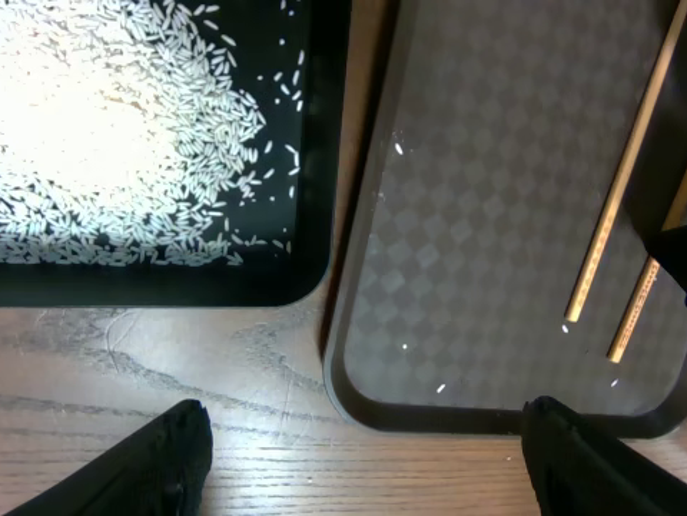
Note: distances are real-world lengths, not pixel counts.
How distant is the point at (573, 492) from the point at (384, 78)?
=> 207 mm
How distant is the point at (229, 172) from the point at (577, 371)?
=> 260 mm
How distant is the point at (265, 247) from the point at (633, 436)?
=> 296 mm
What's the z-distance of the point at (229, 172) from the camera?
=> 226 mm
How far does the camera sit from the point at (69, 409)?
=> 234 mm
